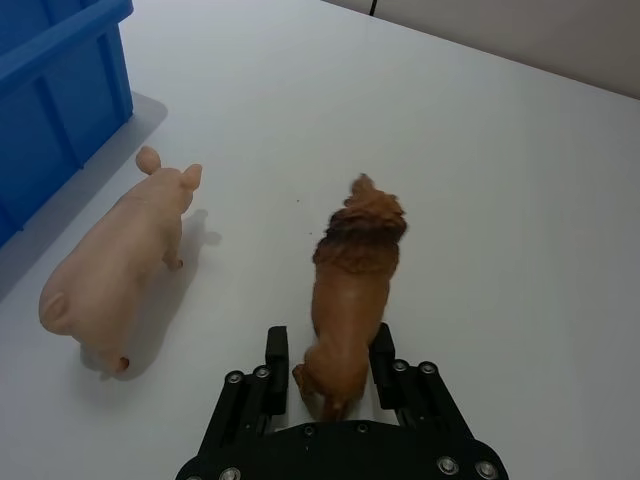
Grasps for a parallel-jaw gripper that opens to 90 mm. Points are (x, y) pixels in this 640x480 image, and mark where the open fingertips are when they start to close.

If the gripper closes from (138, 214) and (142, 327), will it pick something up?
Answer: No

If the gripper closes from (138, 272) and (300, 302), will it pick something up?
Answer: No

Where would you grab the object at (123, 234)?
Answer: [[59, 249], [220, 280]]

